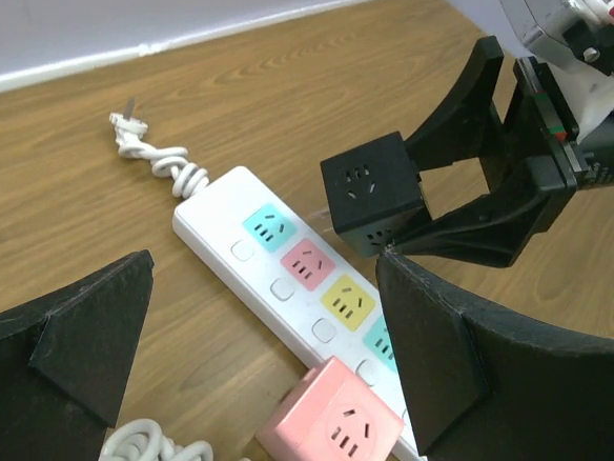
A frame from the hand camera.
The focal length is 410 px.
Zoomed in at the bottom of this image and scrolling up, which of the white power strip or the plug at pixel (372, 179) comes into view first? the white power strip
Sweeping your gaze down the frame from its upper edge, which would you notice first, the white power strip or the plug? the plug
